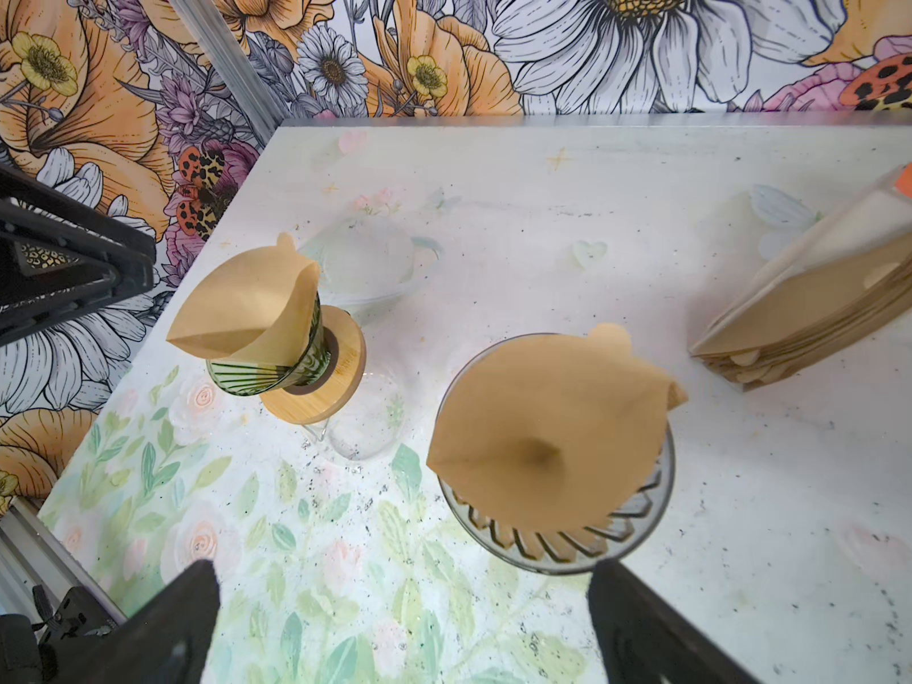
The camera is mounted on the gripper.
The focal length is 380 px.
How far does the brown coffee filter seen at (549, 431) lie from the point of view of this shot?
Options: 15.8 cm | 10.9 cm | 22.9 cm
22.9 cm

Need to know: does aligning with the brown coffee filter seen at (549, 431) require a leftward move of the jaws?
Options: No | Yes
No

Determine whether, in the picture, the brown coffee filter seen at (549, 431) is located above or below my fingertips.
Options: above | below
above

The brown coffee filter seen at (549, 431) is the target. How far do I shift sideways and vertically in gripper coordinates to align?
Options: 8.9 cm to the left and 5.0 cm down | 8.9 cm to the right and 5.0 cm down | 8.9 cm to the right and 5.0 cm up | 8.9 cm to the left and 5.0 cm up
8.9 cm to the right and 5.0 cm down

